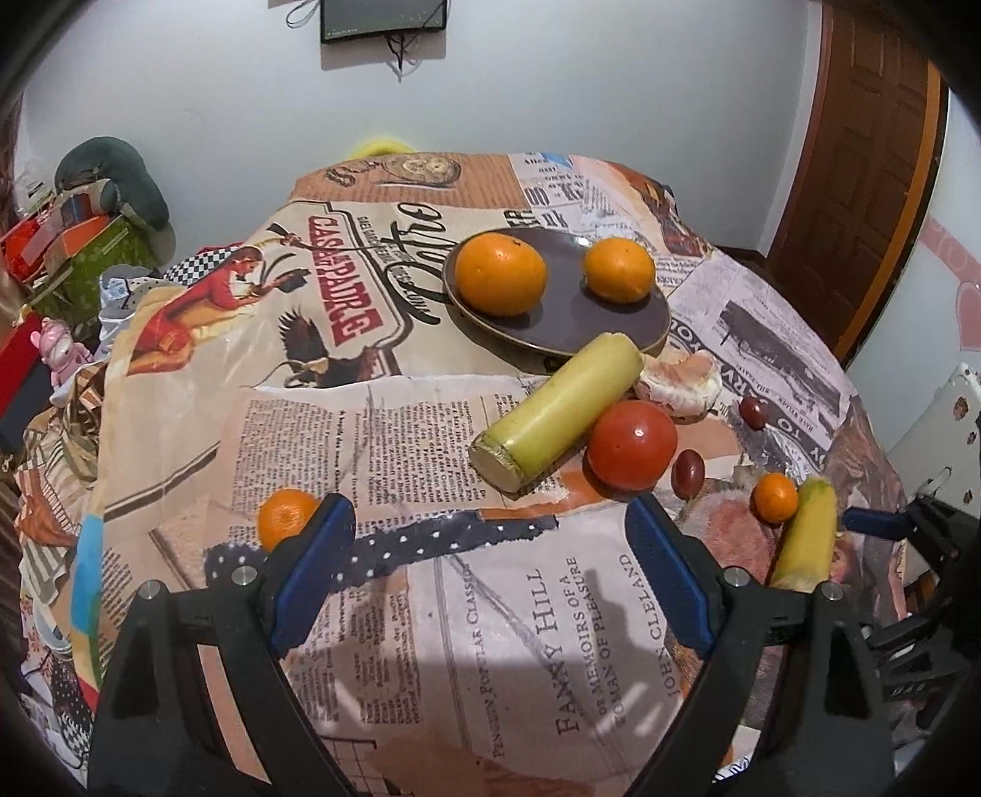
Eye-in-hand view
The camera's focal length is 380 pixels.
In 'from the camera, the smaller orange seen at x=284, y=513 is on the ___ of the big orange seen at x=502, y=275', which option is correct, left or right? left
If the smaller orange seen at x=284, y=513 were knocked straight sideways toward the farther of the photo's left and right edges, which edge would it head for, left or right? right
